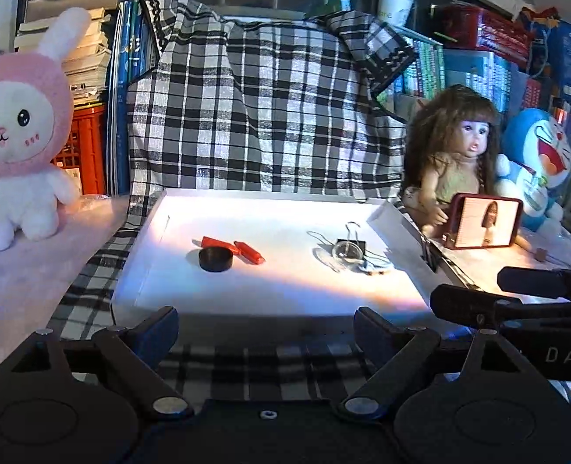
[request] Camera distance of the spot at pixel [205, 288]? Answer in mm.
[reply] 283
[request] dist the spot at pixel [354, 257] to the spot at pixel [262, 146]? Answer in mm.
[reply] 190
[request] Depth-wise, how much farther is the spot at pixel [479, 131] than the spot at pixel [354, 257]? Answer in mm.
[reply] 71
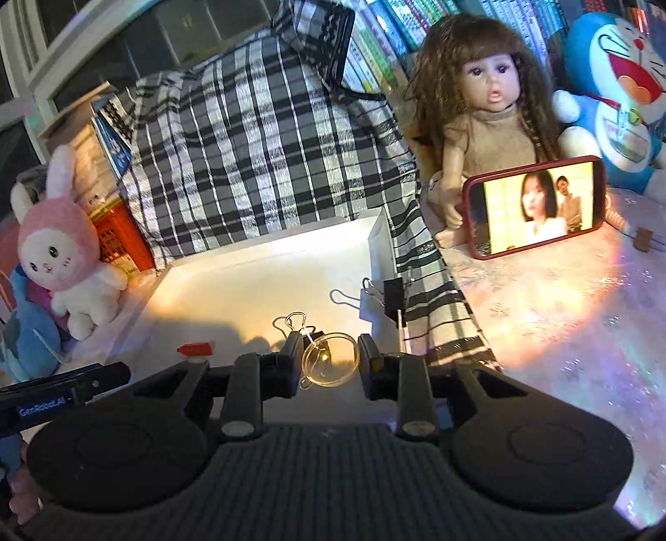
[request] Camera distance of the spot at pixel [384, 55]? Answer in mm.
[reply] 357
[request] dist the spot at pixel [308, 210] to the spot at pixel [346, 273]? Answer in mm.
[reply] 106
[request] Depth-wise, how much farther is the spot at pixel [319, 187] than the spot at pixel [346, 273]? Answer in mm.
[reply] 56
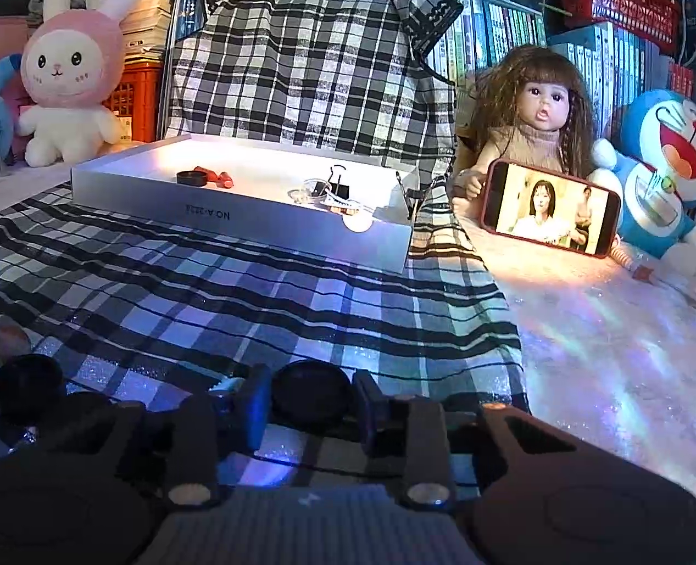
[request] Camera distance of the spot at pixel [330, 284]? Answer in mm.
[reply] 253
[request] dist the spot at pixel [563, 355] to the spot at pixel [376, 331]? Answer in mm.
[reply] 118
[request] Depth-wise, how much farther is the spot at pixel [9, 190] than the spot at pixel [376, 331]? Answer in mm.
[reply] 116
